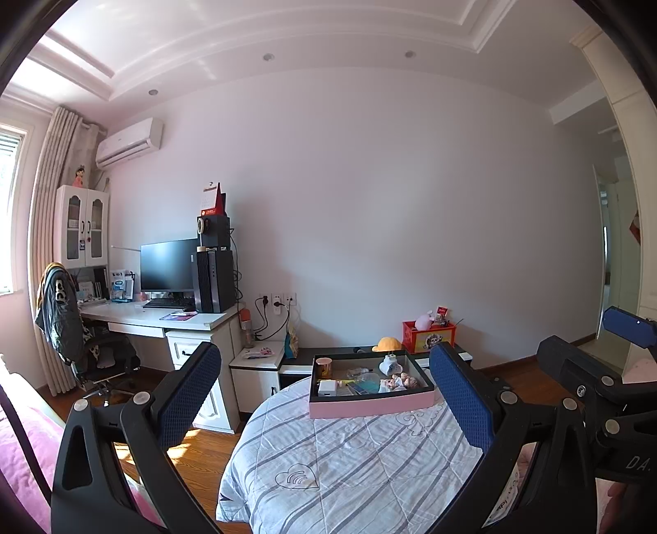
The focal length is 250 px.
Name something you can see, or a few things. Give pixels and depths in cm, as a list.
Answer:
- round striped bed (349, 456): 35.5 cm

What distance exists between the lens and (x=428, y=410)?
1.535ft

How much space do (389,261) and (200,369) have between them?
165.4 centimetres

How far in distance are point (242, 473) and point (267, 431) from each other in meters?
0.12

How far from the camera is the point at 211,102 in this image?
164.4 cm

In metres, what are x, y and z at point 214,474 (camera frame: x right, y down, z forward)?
(-0.546, 1.023, 0.871)

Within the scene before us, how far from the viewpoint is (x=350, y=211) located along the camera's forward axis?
1.66 meters

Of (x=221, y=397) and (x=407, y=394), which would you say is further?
(x=221, y=397)

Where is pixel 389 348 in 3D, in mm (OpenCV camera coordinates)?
(388, 452, 1389)

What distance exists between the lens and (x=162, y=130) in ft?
5.47

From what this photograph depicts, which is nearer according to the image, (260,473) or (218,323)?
(260,473)

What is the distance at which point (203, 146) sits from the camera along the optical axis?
166.6 cm

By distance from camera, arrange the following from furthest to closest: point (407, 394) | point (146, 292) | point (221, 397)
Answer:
point (146, 292)
point (221, 397)
point (407, 394)

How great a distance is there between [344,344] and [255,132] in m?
1.68

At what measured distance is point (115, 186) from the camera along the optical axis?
1711mm

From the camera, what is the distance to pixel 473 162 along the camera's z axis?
5.300ft

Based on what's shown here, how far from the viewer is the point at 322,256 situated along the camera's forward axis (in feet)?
5.49

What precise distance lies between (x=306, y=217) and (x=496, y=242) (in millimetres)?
1471
